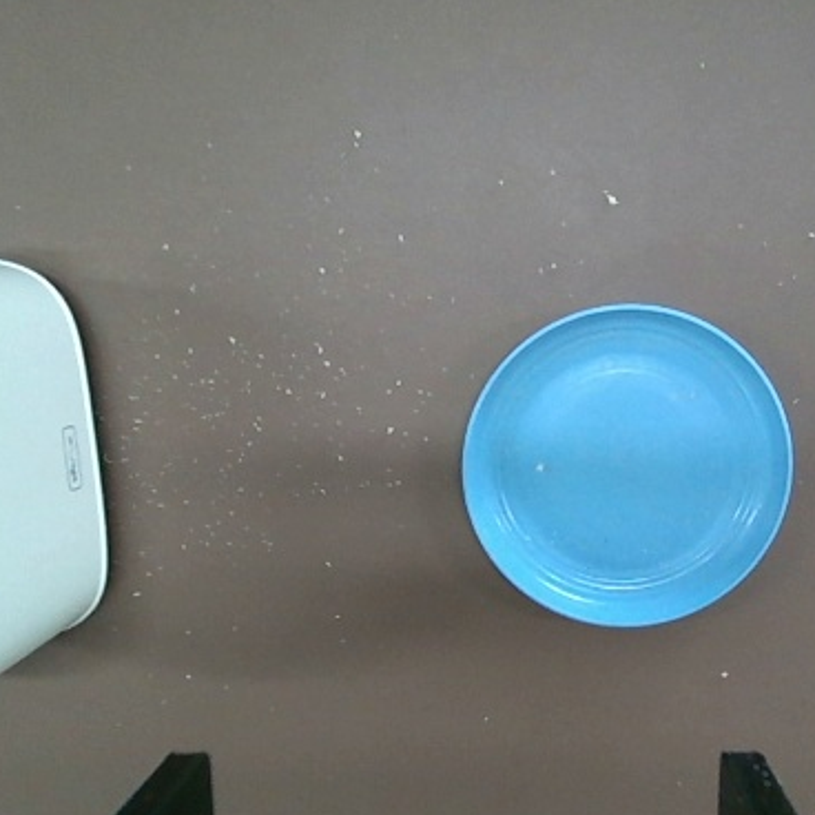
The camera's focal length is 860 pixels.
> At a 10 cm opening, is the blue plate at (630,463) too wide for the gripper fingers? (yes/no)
yes
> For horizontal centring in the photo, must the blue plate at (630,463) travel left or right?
left
